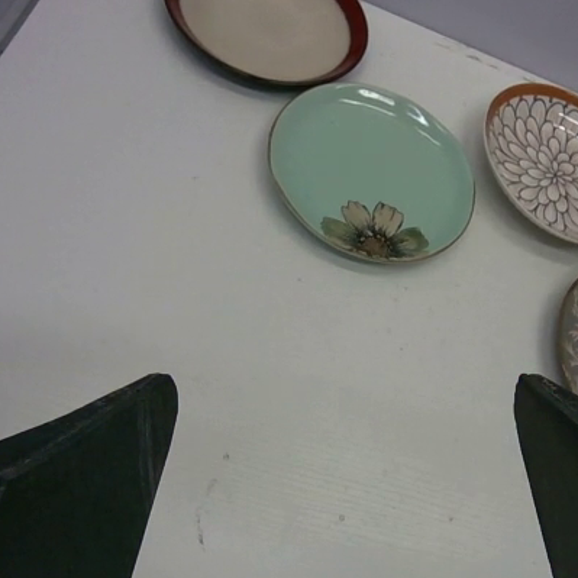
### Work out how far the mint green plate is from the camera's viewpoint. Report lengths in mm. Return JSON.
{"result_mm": 519}

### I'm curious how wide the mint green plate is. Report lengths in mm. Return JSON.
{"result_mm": 192}

